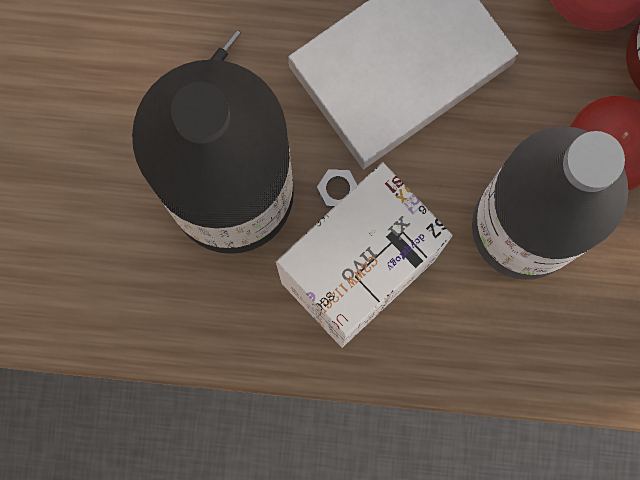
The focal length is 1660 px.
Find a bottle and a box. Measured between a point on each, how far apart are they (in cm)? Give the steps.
Bottle: pixel (216, 154), depth ≈ 89.5 cm
Box: pixel (362, 254), depth ≈ 100.3 cm
Difference across the image ≈ 9.8 cm
Depth difference = 100.3 - 89.5 = 10.8 cm
Distance = √(difference across the image² + depth difference²) = √(9.8² + 10.8²) = 14.6 cm
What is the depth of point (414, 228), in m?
1.00
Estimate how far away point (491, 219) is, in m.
1.05
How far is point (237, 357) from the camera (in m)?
1.16
